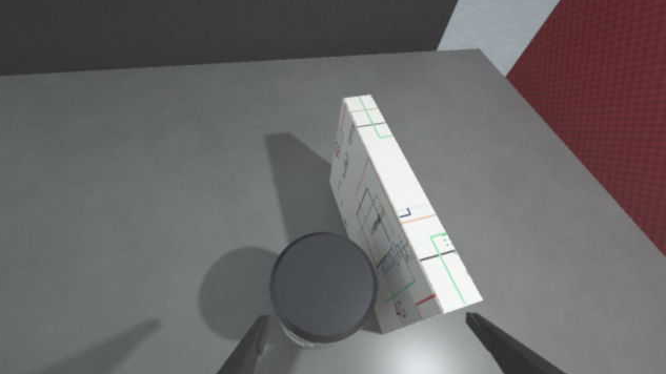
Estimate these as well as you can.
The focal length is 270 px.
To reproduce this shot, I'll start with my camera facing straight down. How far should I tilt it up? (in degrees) 34
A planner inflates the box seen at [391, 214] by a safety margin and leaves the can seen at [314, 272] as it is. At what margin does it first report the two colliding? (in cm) 1.9
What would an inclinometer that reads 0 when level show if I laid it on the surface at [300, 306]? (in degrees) 0
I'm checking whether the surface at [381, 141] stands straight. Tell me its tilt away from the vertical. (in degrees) 90
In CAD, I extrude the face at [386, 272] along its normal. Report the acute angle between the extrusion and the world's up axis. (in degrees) 90
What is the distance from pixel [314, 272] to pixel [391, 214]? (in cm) 6.8
